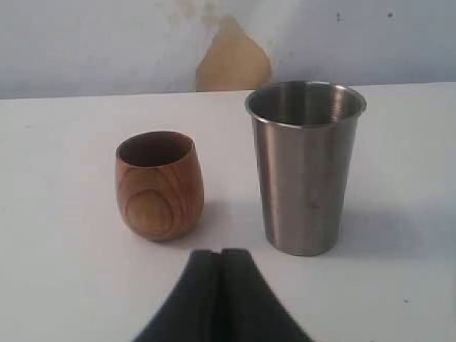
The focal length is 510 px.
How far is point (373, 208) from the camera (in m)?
0.447
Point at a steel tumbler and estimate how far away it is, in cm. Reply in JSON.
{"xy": [305, 166], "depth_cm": 35.3}
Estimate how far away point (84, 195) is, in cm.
48.8
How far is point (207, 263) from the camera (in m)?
0.106
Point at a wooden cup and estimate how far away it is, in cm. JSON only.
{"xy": [158, 183], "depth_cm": 38.1}
